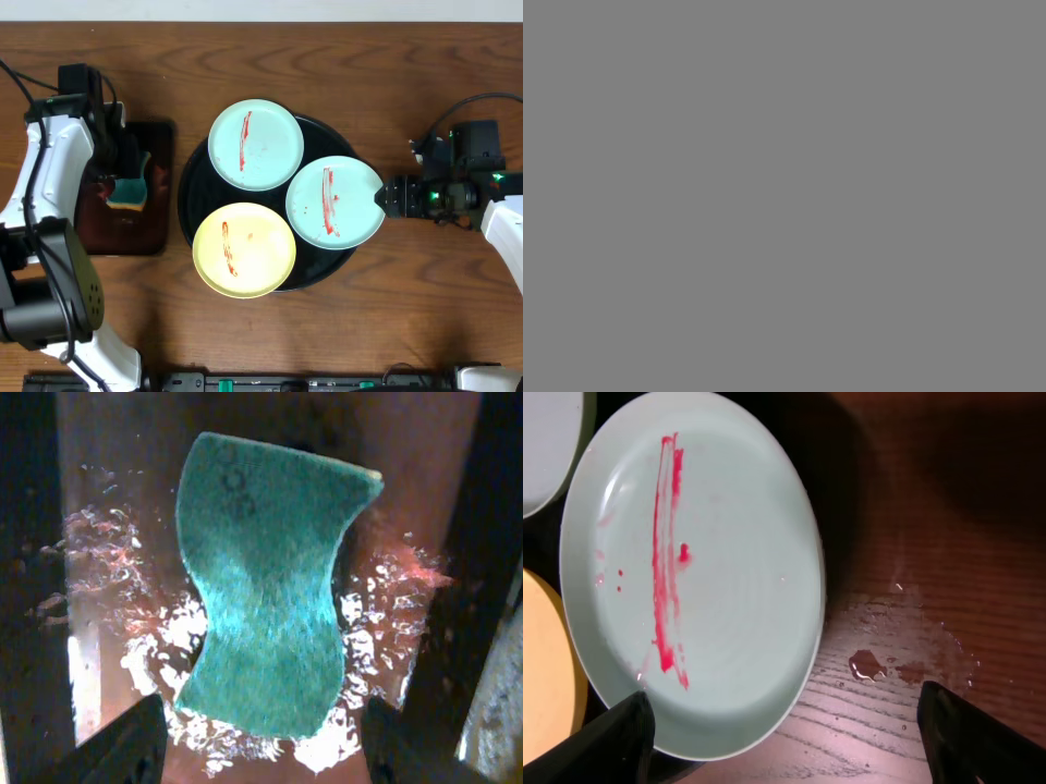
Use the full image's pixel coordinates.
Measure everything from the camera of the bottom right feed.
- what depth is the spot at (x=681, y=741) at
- 18.7 centimetres
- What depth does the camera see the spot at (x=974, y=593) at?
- 16.2 centimetres
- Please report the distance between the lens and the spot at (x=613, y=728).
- 7.4 centimetres
